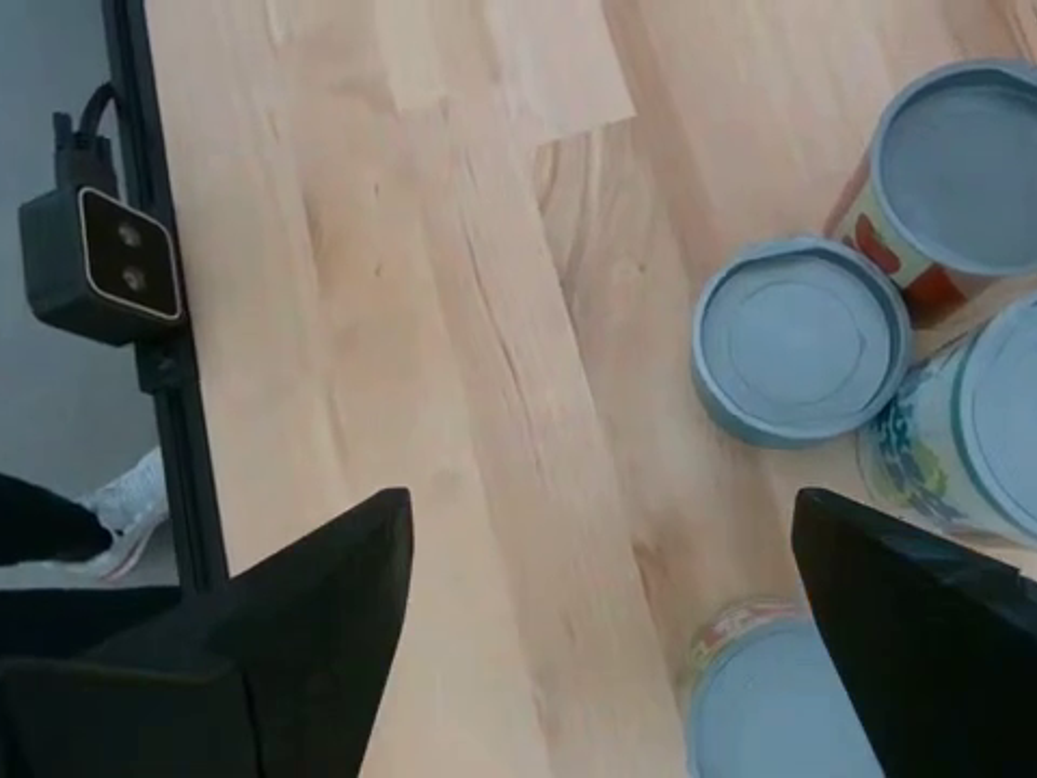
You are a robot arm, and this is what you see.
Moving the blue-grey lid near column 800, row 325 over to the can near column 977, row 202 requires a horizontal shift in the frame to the right.
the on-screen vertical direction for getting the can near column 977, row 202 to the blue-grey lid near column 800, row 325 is down
